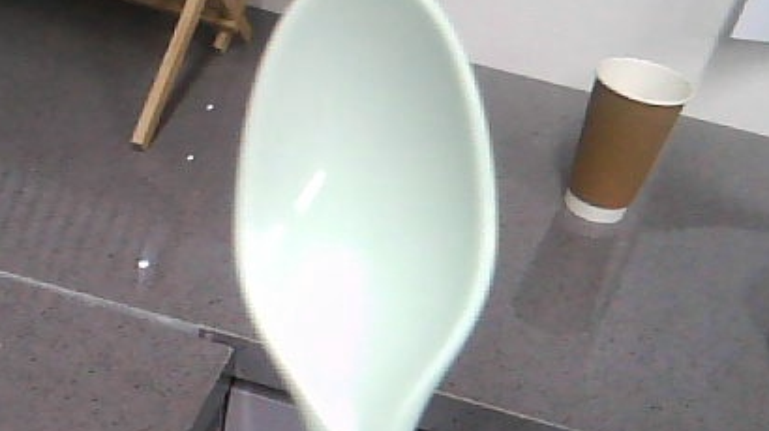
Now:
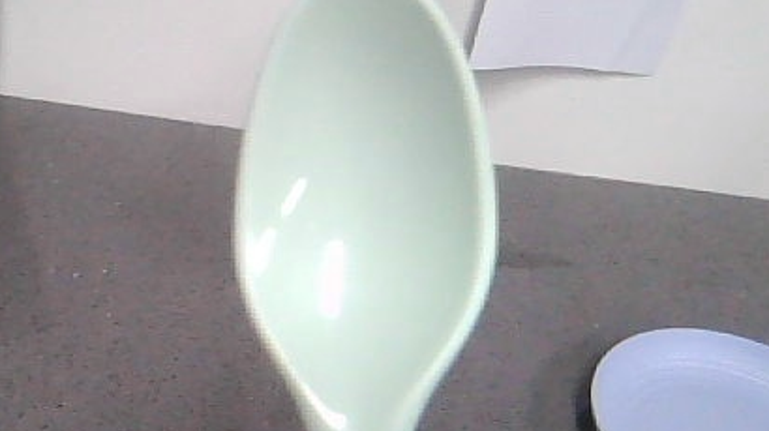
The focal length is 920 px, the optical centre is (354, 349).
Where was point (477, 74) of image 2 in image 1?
[732, 41]
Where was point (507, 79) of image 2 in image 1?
[757, 52]
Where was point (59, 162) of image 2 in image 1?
hidden
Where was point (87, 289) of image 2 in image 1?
hidden
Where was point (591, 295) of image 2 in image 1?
out of view
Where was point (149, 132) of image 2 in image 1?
hidden
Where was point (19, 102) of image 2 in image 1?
hidden
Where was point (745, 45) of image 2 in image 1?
out of view
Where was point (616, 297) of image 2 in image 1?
out of view
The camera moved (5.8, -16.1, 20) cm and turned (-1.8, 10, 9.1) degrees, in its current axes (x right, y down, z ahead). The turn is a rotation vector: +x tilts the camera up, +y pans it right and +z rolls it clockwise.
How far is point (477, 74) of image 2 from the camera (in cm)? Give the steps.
Same point in image 1: (732, 41)
Lens distortion: small
With the camera's turn undone = (732, 41) rotated by (1.8, -10, -9.1) degrees = (507, -17)
Disparity in y = -17 − 74 = -91 px
Pixels from centre = -17 − 349 = -366 px
Depth = (focal length × move down − pixels from centre × move ahead) ÷ disparity = (920 × (-16.1) − (-366) × 20) ÷ (-91) = (-14812 − (-7320)) ÷ (-91) = -7492 ÷ (-91) = 82.3 cm
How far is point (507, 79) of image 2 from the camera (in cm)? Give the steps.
Same point in image 1: (757, 52)
Lens distortion: small
With the camera's turn undone = (757, 52) rotated by (1.8, -10, -9.1) degrees = (531, -9)
Disparity in y = -9 − 79 = -88 px
Pixels from centre = -9 − 349 = -358 px
Depth = (focal length × move down − pixels from centre × move ahead) ÷ disparity = (920 × (-16.1) − (-358) × 20) ÷ (-88) = (-14812 − (-7160)) ÷ (-88) = -7652 ÷ (-88) = 87.0 cm
